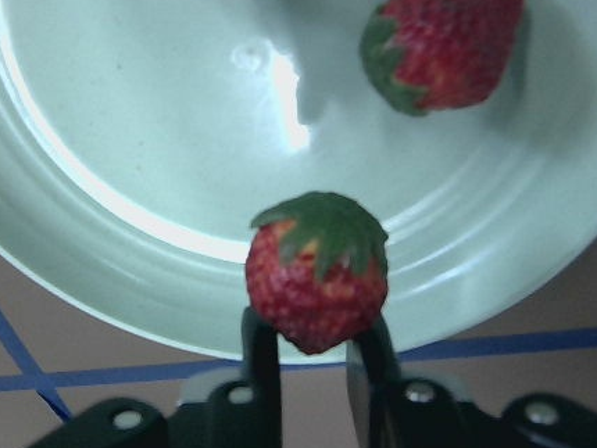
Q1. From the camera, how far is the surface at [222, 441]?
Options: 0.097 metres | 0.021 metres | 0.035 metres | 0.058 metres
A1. 0.097 metres

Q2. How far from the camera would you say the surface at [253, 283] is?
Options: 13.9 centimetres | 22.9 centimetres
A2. 13.9 centimetres

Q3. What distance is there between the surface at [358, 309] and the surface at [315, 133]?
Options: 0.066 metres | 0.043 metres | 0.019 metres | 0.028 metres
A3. 0.066 metres

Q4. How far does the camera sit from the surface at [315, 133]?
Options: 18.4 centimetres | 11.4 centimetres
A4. 18.4 centimetres

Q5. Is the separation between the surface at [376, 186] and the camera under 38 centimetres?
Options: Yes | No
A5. Yes

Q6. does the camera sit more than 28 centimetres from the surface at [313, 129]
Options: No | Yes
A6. No

